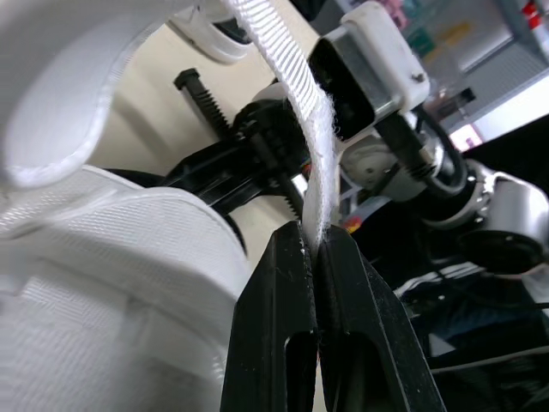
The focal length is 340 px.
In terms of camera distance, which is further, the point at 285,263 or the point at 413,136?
the point at 413,136

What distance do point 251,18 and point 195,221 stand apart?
0.219 feet

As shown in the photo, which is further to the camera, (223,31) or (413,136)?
(223,31)

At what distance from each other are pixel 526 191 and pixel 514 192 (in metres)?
0.011

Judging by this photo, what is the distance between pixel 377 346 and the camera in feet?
0.185

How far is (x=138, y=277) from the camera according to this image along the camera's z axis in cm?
9.6

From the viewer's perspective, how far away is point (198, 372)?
0.317 ft

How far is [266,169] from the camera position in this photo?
0.170 metres

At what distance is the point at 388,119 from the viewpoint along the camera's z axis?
14.8 cm

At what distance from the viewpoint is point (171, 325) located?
0.098 meters

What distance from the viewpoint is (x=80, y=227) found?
0.089 metres

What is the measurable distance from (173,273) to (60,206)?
3.5 cm

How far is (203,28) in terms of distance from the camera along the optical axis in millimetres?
285

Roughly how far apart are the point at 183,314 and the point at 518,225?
0.272 meters

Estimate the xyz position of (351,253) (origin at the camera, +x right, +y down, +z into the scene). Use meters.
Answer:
(0.017, 0.010, 0.074)

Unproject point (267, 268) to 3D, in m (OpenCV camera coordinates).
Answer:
(-0.001, 0.013, 0.071)

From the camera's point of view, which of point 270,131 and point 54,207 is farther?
point 270,131

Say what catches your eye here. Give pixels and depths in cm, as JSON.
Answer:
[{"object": "white strap", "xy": [283, 76], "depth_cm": 7.2}]
